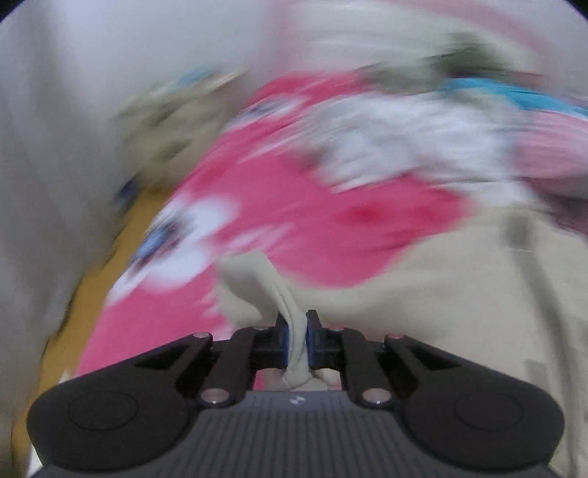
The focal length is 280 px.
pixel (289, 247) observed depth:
35.1 centimeters.
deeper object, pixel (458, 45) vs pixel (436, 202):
Pixel (458, 45).
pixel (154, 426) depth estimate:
4.5 centimeters.
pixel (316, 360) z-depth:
9.8 centimeters.
